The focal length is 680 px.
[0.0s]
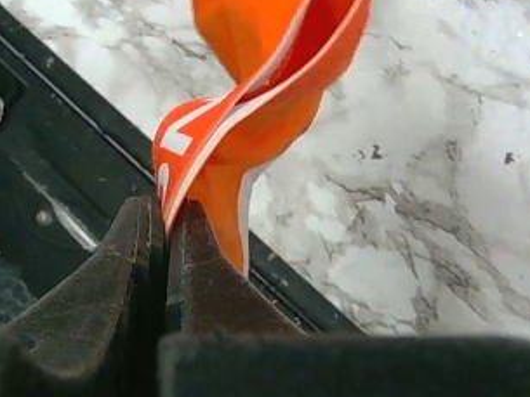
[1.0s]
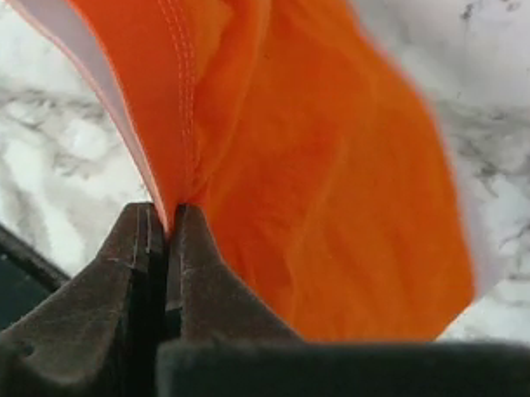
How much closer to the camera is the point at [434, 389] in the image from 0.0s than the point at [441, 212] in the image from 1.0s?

10.8 inches

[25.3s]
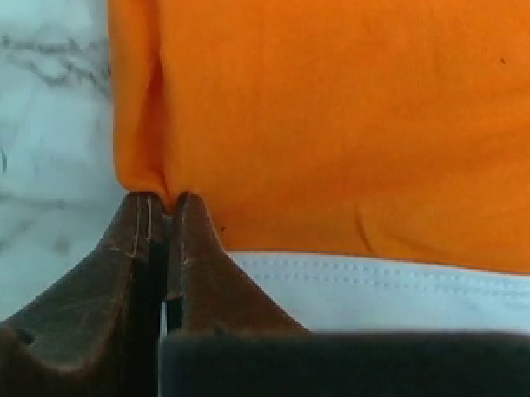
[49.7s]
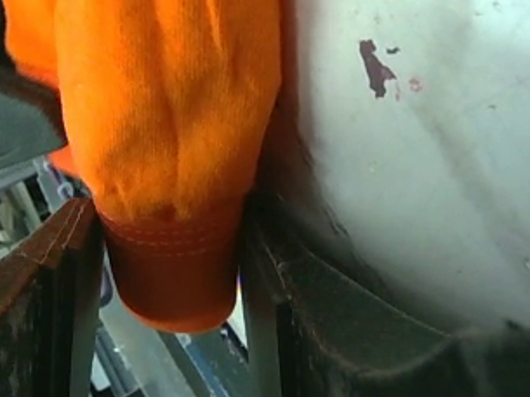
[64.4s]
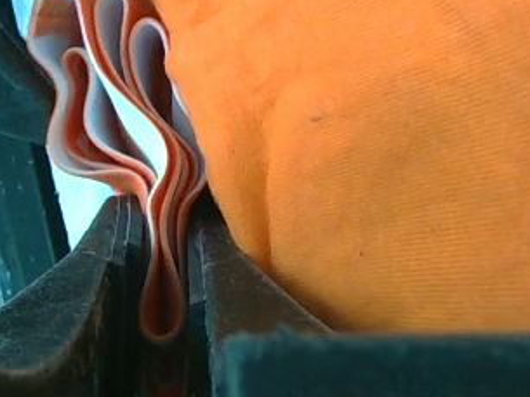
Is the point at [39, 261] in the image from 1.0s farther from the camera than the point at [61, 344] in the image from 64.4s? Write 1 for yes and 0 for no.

1

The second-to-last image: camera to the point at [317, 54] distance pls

Approx. 3.8 inches

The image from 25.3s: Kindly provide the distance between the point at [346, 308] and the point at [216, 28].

Approx. 2.9 inches

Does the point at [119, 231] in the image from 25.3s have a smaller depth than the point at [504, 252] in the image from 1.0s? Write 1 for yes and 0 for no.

1

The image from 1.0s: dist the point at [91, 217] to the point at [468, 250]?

Approx. 9.0 inches

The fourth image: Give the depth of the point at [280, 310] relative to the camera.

Approx. 3.4 inches

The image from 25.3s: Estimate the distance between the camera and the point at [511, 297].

Approx. 6.8 inches

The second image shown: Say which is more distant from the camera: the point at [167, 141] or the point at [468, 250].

The point at [468, 250]

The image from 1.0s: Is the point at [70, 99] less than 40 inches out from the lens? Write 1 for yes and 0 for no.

1

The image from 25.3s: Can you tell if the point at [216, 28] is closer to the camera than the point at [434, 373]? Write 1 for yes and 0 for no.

0

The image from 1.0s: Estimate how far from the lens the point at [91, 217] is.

Approx. 16.9 inches

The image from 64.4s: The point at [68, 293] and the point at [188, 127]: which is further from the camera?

The point at [188, 127]

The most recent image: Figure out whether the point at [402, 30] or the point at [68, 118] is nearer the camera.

The point at [402, 30]

